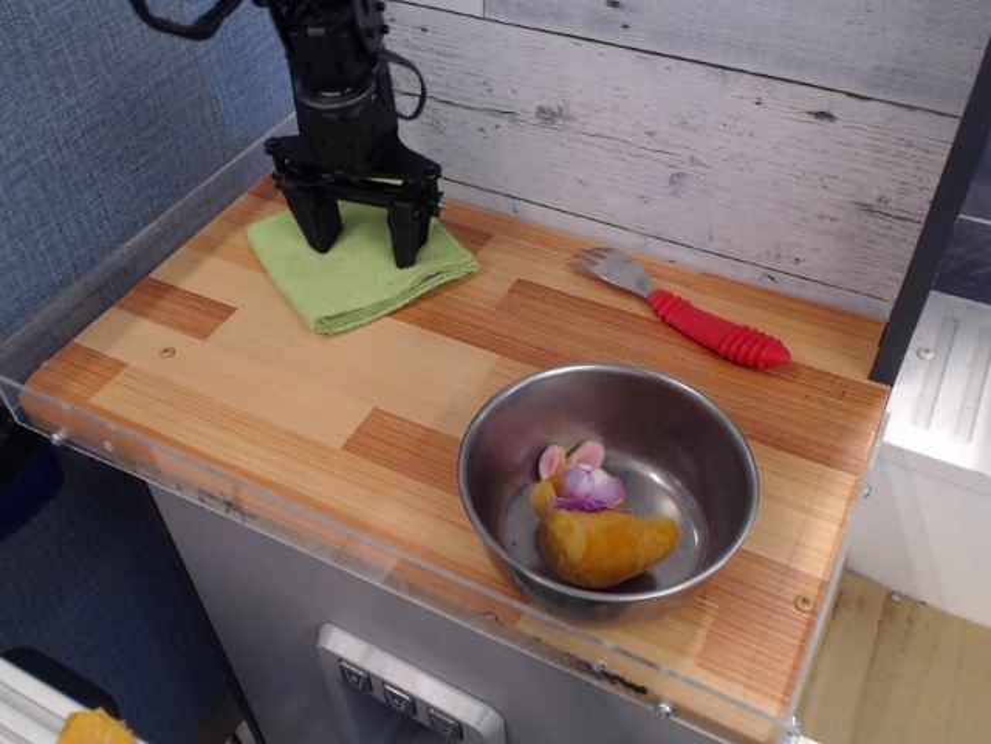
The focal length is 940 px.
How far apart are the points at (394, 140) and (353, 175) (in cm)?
3.4
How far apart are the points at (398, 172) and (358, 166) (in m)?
0.022
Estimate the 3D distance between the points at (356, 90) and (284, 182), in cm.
8.1
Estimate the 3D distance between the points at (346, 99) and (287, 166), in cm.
7.8
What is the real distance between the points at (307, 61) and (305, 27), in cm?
1.7
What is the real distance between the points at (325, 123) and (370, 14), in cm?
5.9
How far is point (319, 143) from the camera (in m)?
0.495
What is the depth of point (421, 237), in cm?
54.6
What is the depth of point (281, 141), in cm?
52.4
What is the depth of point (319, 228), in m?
0.548
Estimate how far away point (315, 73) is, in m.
0.463
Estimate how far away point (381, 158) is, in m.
0.507
